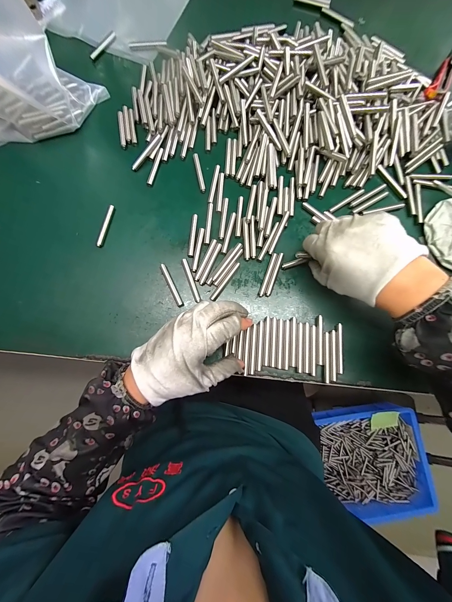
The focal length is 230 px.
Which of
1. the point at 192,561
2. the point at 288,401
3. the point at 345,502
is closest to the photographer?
the point at 192,561

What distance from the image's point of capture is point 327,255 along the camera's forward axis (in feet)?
0.757

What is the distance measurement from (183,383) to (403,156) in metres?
0.412

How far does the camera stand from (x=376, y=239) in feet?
0.708

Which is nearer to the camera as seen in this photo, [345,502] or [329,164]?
[329,164]

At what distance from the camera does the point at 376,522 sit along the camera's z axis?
27.77 inches

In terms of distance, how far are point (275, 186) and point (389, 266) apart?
0.606 ft

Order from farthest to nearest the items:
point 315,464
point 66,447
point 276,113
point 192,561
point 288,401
1. point 288,401
2. point 315,464
3. point 276,113
4. point 66,447
5. point 192,561

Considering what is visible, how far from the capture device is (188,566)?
0.497 ft

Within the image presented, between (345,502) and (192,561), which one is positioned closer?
(192,561)

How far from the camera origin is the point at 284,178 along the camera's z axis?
0.323m

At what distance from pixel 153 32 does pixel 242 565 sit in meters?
0.684

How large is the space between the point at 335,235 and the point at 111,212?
0.279 meters

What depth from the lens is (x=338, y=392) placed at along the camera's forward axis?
0.912m

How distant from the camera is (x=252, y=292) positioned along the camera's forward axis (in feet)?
0.968

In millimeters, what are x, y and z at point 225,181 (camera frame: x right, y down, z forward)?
(-1, -165, 322)

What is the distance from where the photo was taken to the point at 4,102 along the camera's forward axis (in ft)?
1.032

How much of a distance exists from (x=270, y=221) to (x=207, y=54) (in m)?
0.278

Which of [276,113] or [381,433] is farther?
[381,433]

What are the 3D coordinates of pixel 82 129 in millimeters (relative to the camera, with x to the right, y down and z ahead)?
(-216, -259, 351)

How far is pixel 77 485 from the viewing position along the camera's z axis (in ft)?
0.766

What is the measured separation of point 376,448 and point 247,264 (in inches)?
35.71

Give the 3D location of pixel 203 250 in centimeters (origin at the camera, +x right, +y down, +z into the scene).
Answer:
(-3.0, -6.6, 30.4)
